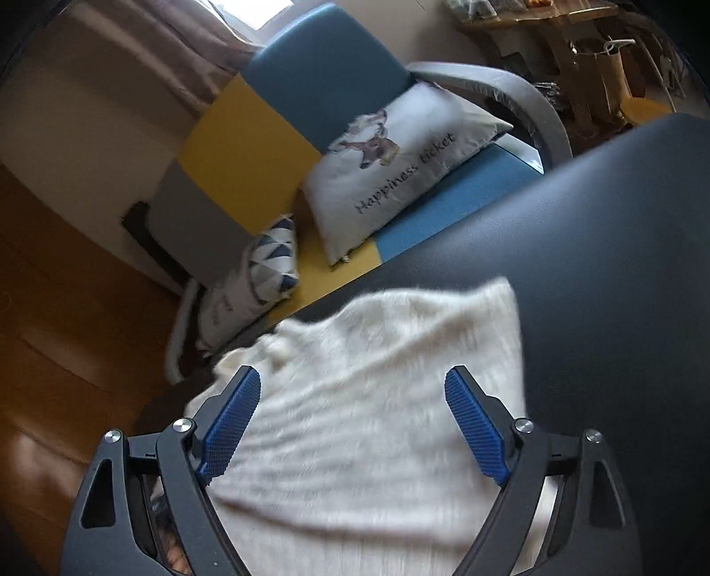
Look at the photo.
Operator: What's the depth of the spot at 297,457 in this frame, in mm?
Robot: 179 mm
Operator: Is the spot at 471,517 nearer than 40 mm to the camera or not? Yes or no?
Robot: no
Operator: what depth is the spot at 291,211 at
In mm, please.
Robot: 876 mm
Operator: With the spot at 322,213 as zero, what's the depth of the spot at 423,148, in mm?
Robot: -142 mm
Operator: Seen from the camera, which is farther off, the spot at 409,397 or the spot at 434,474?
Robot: the spot at 409,397
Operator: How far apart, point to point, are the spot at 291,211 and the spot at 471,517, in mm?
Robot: 915 mm
